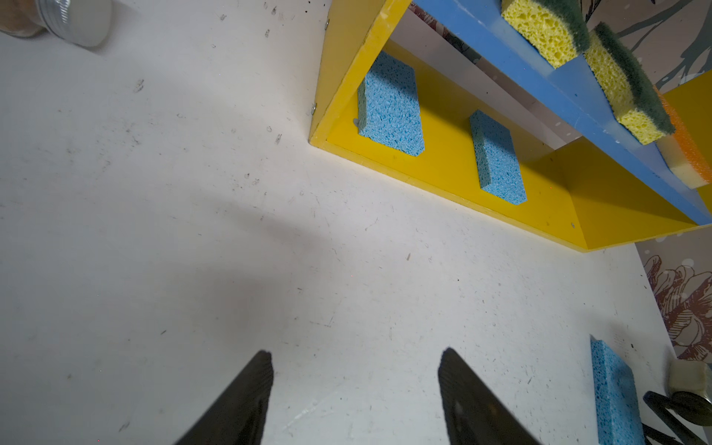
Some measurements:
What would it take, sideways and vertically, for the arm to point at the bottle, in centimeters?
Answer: Left: 16.1 centimetres and up: 11.8 centimetres.
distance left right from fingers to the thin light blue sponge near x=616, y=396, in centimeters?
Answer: Right: 33.6 centimetres.
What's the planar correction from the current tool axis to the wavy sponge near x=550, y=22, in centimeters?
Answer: Right: 12.7 centimetres and up: 12.0 centimetres.
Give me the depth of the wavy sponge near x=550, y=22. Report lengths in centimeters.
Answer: 16.0 centimetres.
